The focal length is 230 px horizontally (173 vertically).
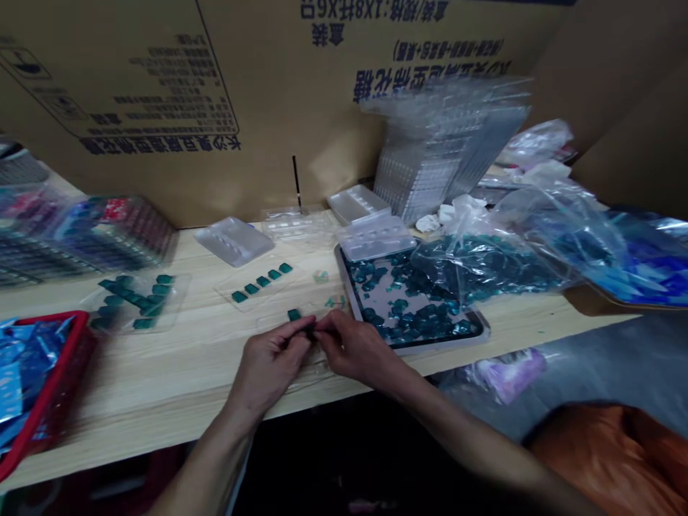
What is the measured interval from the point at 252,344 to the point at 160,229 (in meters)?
0.422

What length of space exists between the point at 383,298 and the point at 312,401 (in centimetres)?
22.7

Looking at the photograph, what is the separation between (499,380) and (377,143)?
0.684 metres

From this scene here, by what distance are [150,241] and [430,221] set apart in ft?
1.953

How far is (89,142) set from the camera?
335mm

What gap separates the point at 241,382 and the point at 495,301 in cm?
42.0

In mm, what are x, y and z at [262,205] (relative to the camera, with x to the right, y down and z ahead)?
(-185, -158, 512)

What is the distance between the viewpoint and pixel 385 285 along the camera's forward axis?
1.464 feet

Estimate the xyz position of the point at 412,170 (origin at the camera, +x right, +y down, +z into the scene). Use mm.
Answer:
(131, -221, 448)

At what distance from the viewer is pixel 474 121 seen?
0.385 meters

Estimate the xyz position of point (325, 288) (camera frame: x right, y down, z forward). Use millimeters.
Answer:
(-36, 77, 430)

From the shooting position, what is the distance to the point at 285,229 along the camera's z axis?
0.497 meters

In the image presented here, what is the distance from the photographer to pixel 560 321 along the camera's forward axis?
40.4 centimetres

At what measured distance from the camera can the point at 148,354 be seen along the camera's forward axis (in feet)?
1.087

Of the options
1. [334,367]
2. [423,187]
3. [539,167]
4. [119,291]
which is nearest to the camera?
[334,367]

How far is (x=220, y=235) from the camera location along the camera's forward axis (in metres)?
0.492

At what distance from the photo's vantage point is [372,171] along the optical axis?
0.570 meters

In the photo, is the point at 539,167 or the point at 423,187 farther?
the point at 539,167

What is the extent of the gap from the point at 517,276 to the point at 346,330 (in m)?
0.332

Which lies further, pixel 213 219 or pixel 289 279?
pixel 213 219

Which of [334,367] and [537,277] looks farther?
[537,277]

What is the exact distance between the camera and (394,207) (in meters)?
0.523

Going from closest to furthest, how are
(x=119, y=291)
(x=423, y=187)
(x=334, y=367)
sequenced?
(x=334, y=367)
(x=119, y=291)
(x=423, y=187)
